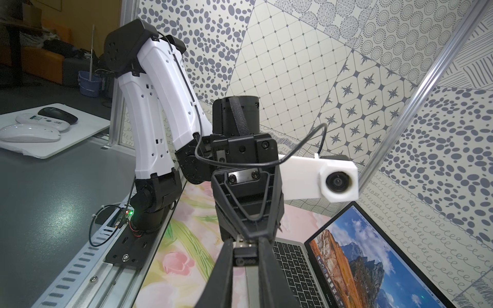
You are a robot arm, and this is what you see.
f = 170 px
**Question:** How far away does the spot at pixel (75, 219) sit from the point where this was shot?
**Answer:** Roughly 379 mm from the viewpoint.

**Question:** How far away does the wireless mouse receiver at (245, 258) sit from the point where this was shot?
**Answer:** Roughly 92 mm from the viewpoint.

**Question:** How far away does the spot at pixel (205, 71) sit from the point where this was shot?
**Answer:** Roughly 593 mm from the viewpoint.

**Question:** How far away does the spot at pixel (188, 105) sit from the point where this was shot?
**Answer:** Roughly 296 mm from the viewpoint.

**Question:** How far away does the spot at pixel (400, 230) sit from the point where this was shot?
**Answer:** Roughly 597 mm from the viewpoint.

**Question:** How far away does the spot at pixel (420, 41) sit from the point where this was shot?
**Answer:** Roughly 586 mm from the viewpoint.

